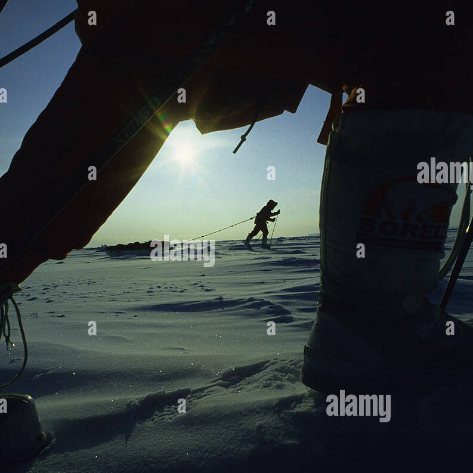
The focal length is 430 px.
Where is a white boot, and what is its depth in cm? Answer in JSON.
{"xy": [401, 265], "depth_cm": 55.8}
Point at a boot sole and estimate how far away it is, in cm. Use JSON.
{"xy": [413, 378], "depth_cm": 57.0}
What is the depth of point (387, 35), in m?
0.531
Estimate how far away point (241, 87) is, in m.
0.659
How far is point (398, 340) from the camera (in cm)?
57.0
